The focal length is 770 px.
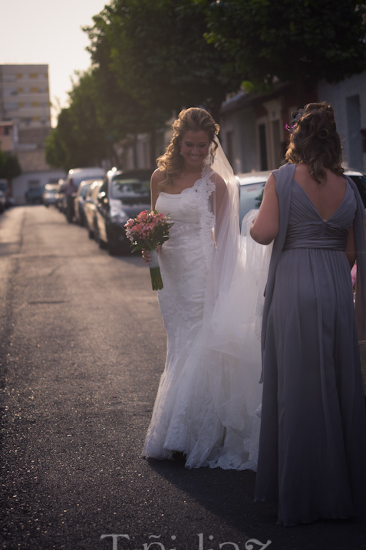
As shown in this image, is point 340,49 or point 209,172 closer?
point 209,172

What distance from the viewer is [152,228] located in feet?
14.9

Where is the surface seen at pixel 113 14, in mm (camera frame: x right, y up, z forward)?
(-2363, 8801, 25734)

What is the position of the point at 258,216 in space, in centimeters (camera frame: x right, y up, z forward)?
(35, 27, 358)

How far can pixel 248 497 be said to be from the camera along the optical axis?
390cm

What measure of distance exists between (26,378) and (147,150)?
154 feet

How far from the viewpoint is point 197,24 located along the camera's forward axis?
66.3ft

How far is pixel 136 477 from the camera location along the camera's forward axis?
422 centimetres

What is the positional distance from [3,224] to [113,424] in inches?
1283

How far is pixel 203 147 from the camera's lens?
15.2ft

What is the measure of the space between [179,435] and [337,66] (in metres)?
11.2

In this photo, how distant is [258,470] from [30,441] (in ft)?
6.05

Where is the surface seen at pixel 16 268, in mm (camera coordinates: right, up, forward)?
(-3442, 128, 15846)

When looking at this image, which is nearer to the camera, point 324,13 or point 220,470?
point 220,470

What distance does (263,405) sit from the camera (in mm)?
3667

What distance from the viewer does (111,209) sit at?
17.2 metres

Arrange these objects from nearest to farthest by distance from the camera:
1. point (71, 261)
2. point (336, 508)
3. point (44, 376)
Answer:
point (336, 508), point (44, 376), point (71, 261)

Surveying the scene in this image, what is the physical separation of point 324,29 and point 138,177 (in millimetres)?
6996

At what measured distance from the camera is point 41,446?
15.8 ft

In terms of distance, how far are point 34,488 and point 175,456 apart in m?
0.84

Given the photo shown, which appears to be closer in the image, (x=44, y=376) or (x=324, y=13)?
(x=44, y=376)

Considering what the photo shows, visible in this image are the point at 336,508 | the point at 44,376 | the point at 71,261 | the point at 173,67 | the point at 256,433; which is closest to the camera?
the point at 336,508

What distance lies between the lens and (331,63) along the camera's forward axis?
547 inches
